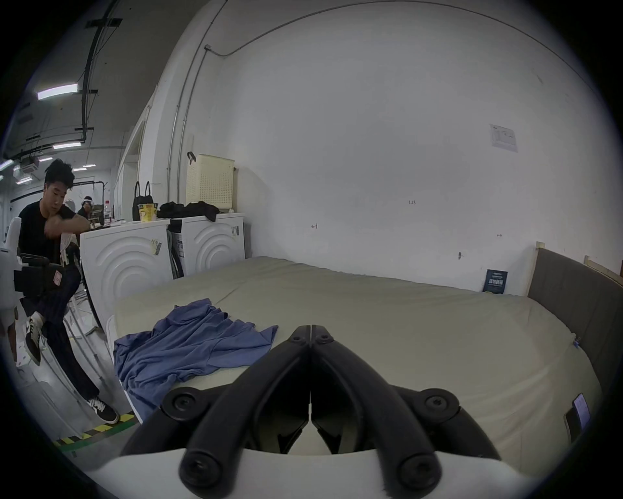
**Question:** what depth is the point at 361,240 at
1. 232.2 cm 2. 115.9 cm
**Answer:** 2. 115.9 cm

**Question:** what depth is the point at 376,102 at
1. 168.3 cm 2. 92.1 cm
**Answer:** 2. 92.1 cm

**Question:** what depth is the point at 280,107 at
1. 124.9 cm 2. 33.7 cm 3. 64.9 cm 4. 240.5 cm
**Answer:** 1. 124.9 cm

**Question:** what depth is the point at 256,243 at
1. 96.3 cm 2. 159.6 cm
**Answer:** 2. 159.6 cm

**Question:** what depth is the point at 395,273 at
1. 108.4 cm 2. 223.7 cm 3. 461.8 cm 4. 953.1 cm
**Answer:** 1. 108.4 cm

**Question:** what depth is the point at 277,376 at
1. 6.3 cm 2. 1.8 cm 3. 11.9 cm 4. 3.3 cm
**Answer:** 1. 6.3 cm

